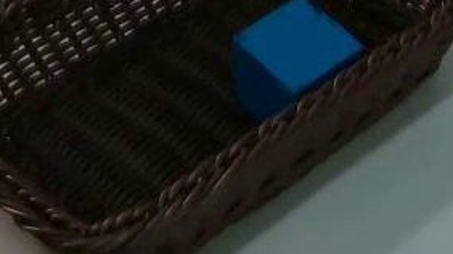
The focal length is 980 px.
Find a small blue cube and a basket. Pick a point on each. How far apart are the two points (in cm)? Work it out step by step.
Small blue cube: pixel (294, 49), depth ≈ 49.8 cm
Basket: pixel (77, 97), depth ≈ 56.0 cm
Offset in the image plane ≈ 12.6 cm
Depth offset = 56.0 - 49.8 = 6.2 cm
Distance = sqrt(offset in the image plane^2 + depth offset^2) = sqrt(12.6^2 + 6.2^2) = 14.0 cm
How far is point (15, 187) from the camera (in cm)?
43.9
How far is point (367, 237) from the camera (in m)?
0.497
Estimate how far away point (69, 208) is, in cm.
50.5
